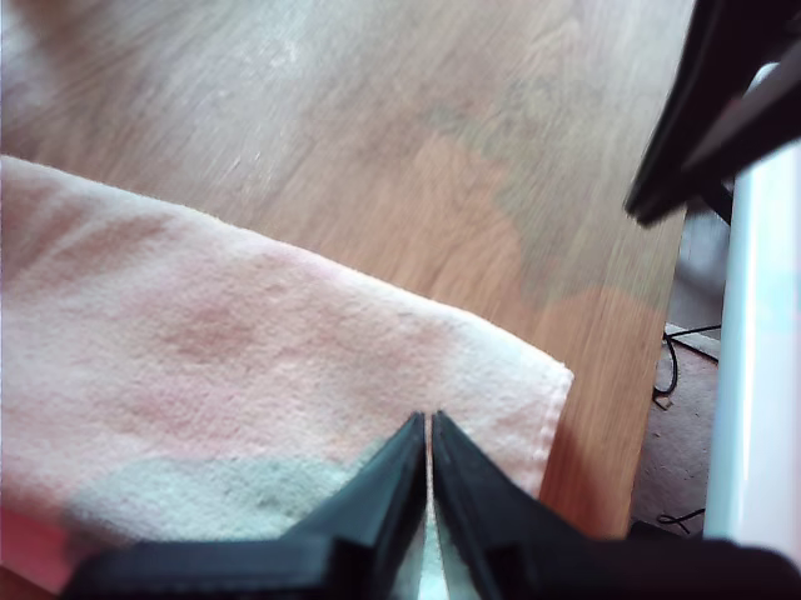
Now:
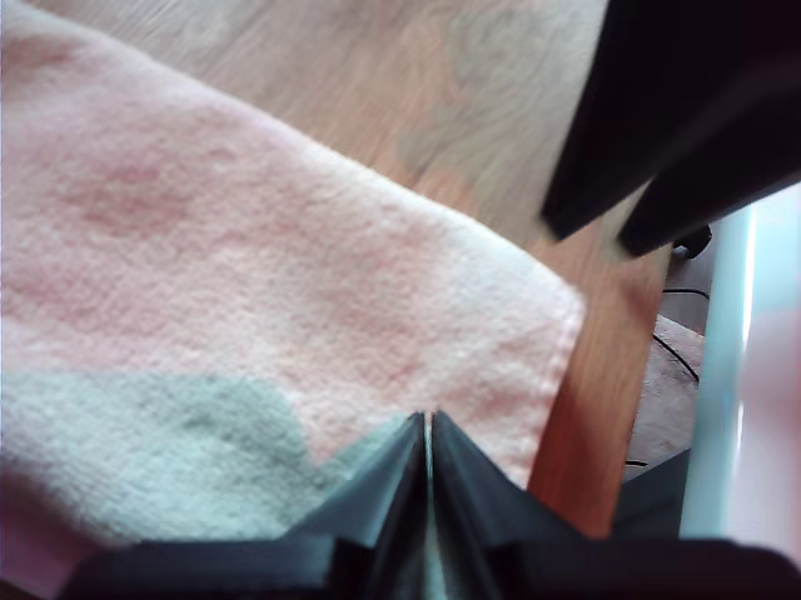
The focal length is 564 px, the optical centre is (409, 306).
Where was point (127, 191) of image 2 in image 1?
[208, 326]
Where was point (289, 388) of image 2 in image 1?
[334, 469]
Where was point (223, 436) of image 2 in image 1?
[286, 513]
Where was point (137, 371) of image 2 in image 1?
[221, 467]
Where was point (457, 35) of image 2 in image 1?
[462, 151]
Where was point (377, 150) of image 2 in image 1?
[399, 260]
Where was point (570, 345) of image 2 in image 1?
[556, 416]
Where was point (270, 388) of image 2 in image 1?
[320, 471]
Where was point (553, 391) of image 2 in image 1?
[545, 457]
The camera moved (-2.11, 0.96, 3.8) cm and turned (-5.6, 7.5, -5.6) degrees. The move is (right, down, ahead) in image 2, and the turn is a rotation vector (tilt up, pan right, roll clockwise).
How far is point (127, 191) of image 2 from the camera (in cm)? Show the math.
Same point in image 1: (208, 326)
Lens distortion: small
Without the rotation = (208, 326) rotated by (5.6, -7.5, 5.6) degrees = (121, 246)
Disparity in y = 246 - 191 = 55 px
Pixels from centre = 246 - 306 = -60 px
Depth = (focal length * move down - pixels from centre * move ahead) / disparity = (564 * 0.96 - (-60) * 3.8) / 55 = (541.44 - (-228)) / 55 = 769.44 / 55 = 14.0 cm
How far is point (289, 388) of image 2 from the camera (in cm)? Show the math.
Same point in image 1: (334, 469)
Lens distortion: small
Without the rotation = (334, 469) rotated by (5.6, -7.5, 5.6) degrees = (247, 403)
Disparity in x = 247 - 289 = -42 px
Pixels from centre = 247 - 409 = -162 px
Depth = (focal length * move right - pixels from centre * move ahead) / disparity = (564 * (-2.11) - (-162) * 3.8) / (-42) = (-1190.04 - (-615.6)) / (-42) = -574.44 / (-42) = 13.7 cm
